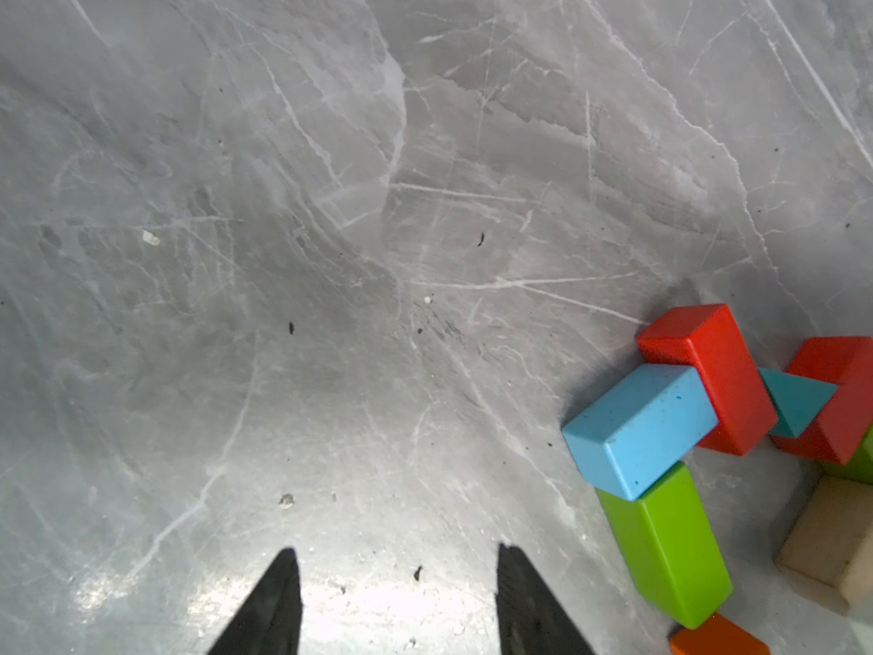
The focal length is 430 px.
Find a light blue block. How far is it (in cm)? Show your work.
Pixel: (639, 428)
Endpoints: (583, 476), (702, 382)
Size in pixels = √((702 − 583)² + (476 − 382)²) = 152 px
True size ≈ 6.4 cm
Depth = focal length × true size ÷ size in pixels = 430 × 6.4 ÷ 152 = 18.1 cm
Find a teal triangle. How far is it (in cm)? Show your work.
Pixel: (794, 403)
Endpoints: (784, 437), (798, 376)
Size in pixels = √((798 − 784)² + (437 − 376)²) = 63 px
True size ≈ 2.8 cm
Depth = focal length × true size ÷ size in pixels = 430 × 2.8 ÷ 63 = 19.1 cm
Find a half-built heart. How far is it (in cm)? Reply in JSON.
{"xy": [732, 397], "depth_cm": 19.3}
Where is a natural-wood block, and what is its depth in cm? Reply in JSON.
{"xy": [841, 538], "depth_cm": 22.3}
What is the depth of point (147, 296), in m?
0.154
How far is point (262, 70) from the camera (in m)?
0.169
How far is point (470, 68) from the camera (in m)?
0.195
